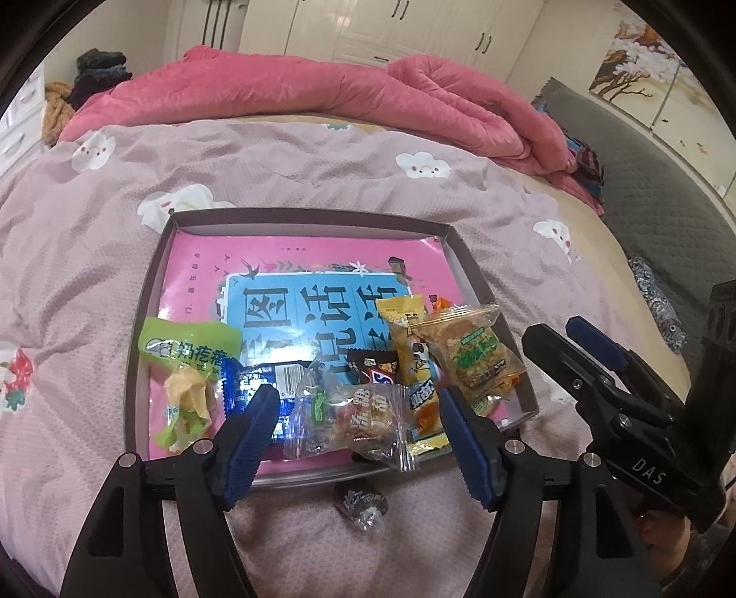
1. Tell me the distance from the viewpoint to the spot at (214,308). Report lengths in cm.
20.5 cm
2. If I drew a straight line from the spot at (474,517) to the spot at (314,515), how long would it be? Report lengths in cm.
12.0 cm
3. Say which is more distant from the camera: the spot at (314,515) or the spot at (462,232).
the spot at (462,232)
